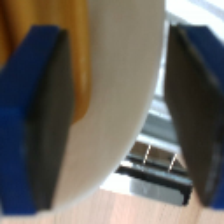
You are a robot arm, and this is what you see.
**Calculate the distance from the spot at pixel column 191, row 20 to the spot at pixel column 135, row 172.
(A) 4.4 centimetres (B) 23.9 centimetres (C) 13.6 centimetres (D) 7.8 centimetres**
C

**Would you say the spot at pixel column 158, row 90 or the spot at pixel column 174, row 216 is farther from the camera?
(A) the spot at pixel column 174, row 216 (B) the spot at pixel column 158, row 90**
A

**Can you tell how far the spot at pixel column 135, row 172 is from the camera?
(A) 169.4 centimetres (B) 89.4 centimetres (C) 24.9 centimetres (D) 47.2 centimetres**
C

